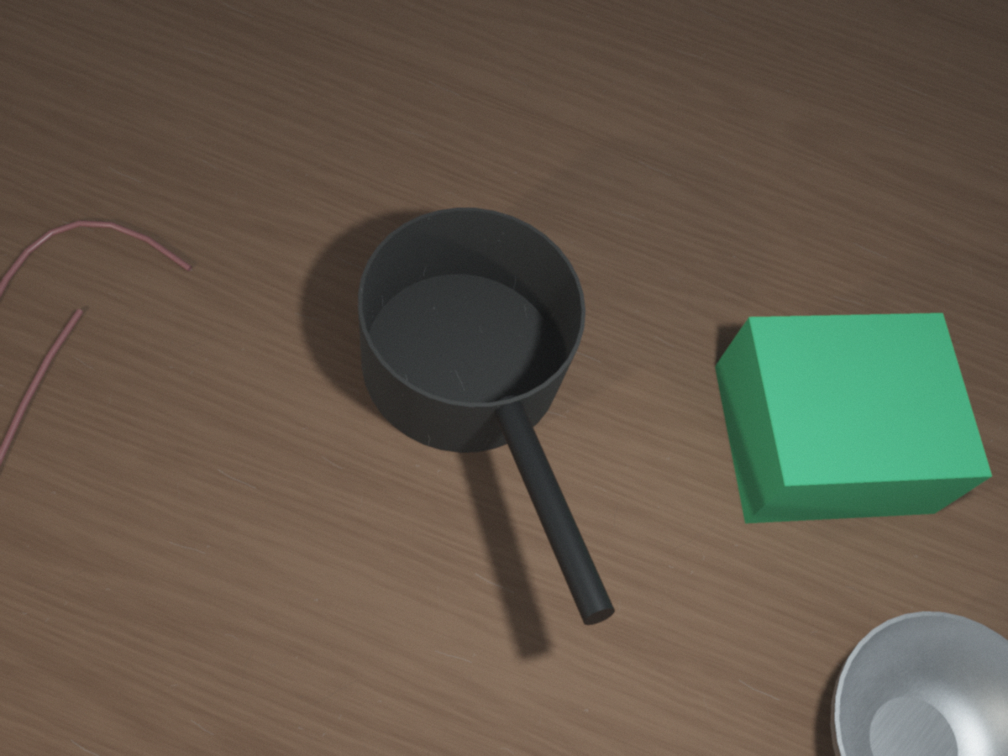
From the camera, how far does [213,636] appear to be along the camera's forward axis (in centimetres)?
75.3

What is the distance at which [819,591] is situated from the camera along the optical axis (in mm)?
823

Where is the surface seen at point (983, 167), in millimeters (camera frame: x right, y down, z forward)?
(467, -205, 1032)

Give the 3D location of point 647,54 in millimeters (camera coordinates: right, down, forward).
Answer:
(141, -319, 1042)

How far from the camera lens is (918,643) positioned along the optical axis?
30.90 inches

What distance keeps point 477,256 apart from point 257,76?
28.5 centimetres

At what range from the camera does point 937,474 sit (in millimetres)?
779

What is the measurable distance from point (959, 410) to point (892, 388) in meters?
0.053

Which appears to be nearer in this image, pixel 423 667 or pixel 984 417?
pixel 423 667

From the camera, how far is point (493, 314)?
2.919ft

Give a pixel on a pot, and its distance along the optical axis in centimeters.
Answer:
(480, 343), 87.6 centimeters

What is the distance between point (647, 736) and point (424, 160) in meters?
0.523

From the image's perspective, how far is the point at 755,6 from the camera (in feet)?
3.573

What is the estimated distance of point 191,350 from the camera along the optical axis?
84.6cm

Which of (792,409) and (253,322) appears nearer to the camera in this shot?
(792,409)

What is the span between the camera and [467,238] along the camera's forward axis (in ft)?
2.806

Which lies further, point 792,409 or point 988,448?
point 988,448

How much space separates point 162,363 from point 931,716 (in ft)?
2.122
